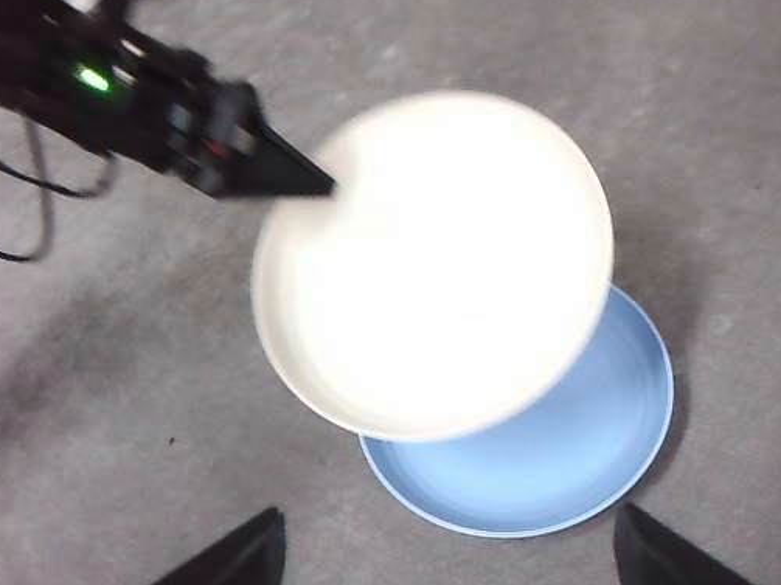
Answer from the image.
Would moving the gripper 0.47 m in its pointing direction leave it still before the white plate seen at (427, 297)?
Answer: No.
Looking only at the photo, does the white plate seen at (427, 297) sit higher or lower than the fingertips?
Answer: Higher.
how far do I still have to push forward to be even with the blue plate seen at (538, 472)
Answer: 0.271 m.
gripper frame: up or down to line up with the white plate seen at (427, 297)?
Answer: Down.
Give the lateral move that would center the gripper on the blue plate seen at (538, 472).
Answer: 0.054 m to the right.
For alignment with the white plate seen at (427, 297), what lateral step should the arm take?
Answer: 0.012 m to the left.
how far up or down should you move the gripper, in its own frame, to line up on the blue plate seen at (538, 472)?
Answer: 0.147 m down.
